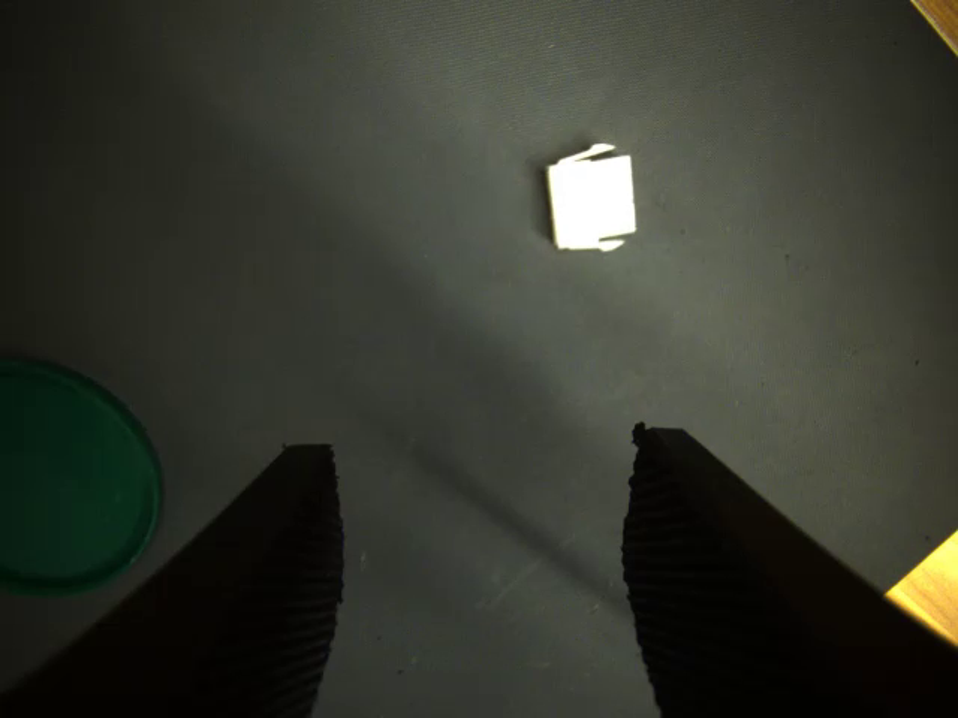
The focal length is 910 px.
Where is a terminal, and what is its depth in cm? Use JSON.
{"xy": [592, 202], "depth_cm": 25.5}
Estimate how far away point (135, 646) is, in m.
0.08
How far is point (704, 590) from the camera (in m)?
0.09
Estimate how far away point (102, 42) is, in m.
0.24
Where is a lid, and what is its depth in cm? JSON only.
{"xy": [60, 479], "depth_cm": 27.1}
